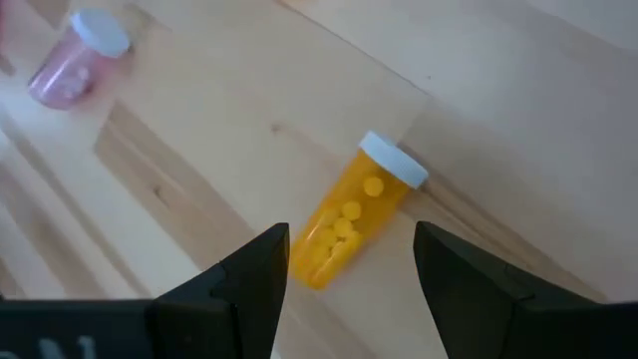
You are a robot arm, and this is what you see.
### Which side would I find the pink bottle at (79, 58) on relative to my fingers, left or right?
left

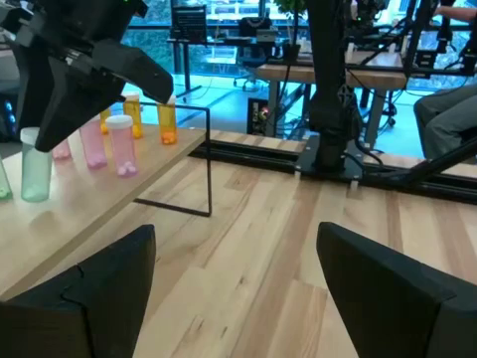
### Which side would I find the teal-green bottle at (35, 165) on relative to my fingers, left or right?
left

